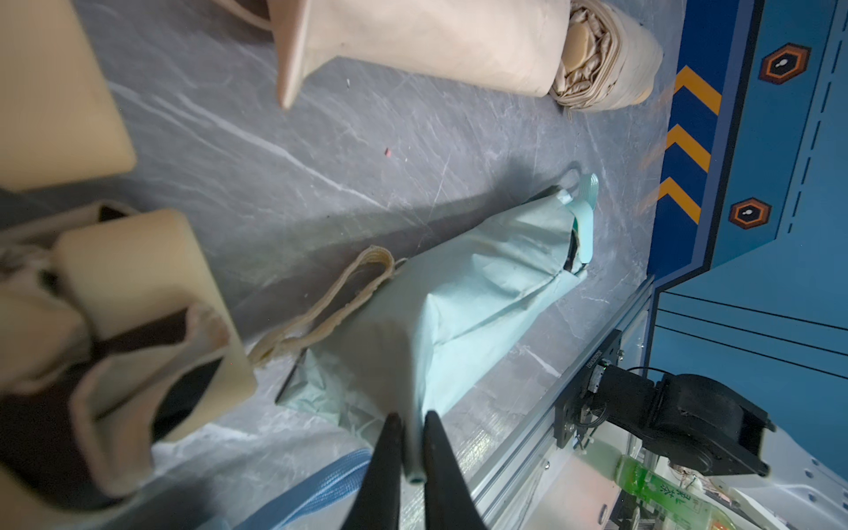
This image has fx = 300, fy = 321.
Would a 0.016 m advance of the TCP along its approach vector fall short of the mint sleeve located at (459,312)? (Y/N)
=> Y
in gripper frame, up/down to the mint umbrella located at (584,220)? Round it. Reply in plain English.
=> About 0.02 m up.
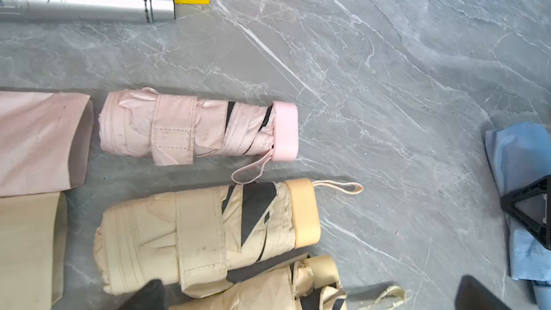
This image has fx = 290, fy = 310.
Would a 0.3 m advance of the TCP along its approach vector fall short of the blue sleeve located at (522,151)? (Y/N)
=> N
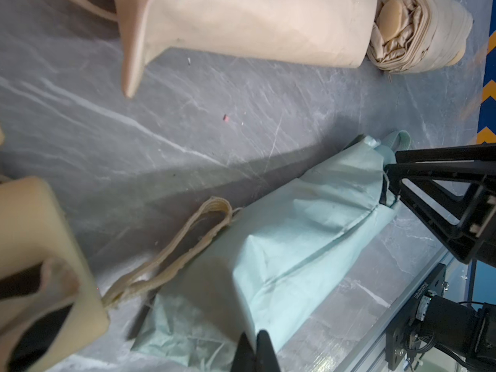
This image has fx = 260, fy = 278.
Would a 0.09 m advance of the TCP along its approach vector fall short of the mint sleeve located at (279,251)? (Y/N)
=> N
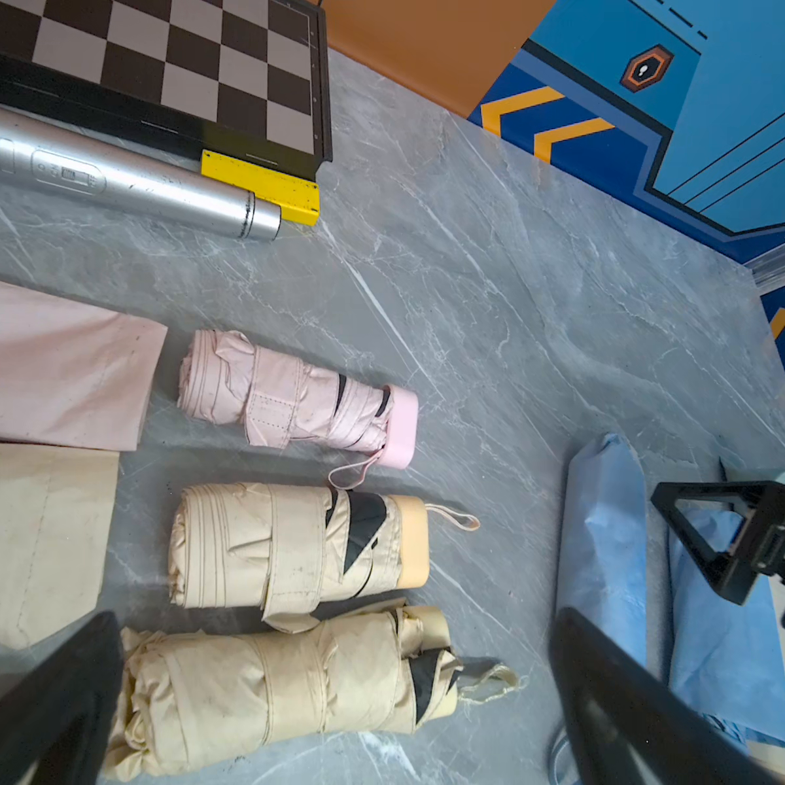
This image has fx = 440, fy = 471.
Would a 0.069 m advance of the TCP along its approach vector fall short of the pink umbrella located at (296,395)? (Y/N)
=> Y
